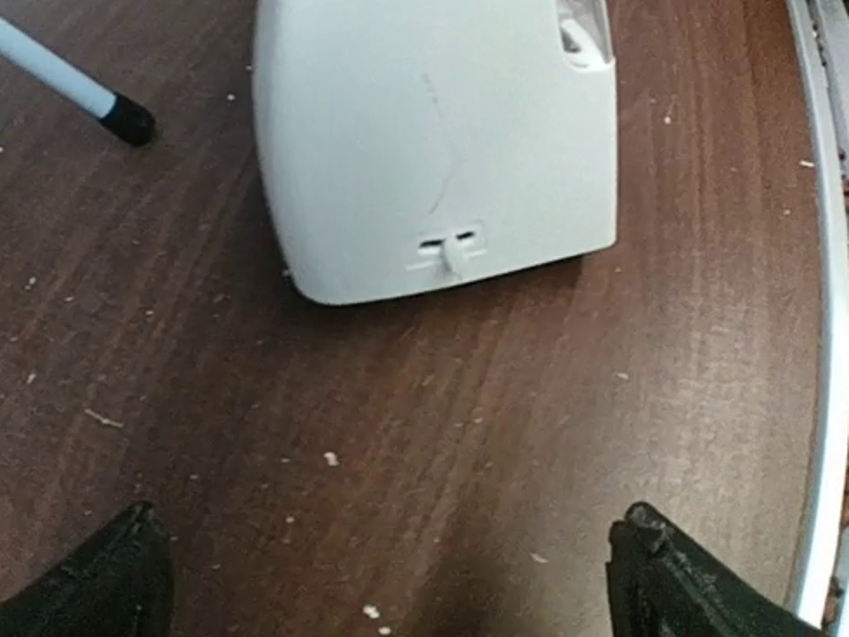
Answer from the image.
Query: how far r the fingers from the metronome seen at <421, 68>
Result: 10.8cm
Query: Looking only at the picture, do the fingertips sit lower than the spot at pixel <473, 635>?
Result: no
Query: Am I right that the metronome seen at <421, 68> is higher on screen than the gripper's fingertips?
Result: yes
